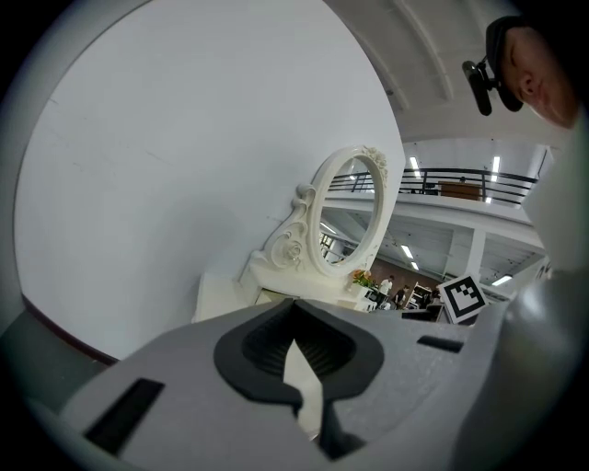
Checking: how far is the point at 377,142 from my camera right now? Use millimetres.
713 mm

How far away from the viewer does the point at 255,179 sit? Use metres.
0.419 m

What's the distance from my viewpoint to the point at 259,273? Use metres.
0.394 m

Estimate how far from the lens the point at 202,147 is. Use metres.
0.317 m

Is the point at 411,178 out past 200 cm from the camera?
Yes

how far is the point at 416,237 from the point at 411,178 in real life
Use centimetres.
185.7 cm

